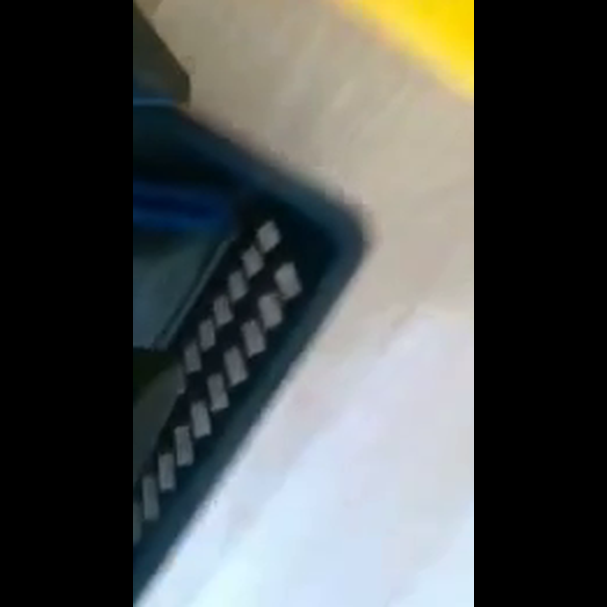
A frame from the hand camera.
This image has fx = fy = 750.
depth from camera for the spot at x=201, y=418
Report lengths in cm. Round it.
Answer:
15
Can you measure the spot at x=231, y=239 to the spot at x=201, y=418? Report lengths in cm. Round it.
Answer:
4
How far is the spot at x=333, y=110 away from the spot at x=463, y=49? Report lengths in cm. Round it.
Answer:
6
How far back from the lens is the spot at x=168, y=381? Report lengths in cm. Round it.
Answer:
10
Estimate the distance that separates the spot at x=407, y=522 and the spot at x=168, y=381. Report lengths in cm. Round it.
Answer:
13
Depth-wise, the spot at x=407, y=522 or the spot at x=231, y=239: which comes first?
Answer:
spot at x=231, y=239
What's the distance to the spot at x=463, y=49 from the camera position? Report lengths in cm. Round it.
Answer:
12
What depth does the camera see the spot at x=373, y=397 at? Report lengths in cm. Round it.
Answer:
20
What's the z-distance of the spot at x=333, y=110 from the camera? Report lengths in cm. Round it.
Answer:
17
